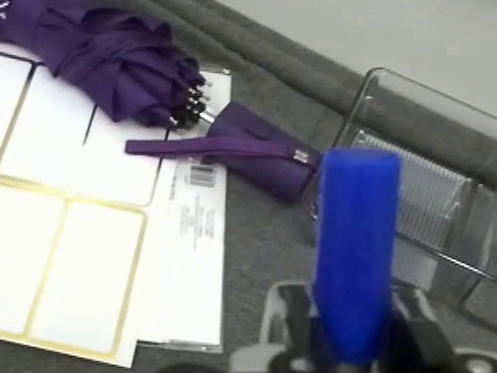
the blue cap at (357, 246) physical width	1.7 cm
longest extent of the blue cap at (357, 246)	4.7 cm
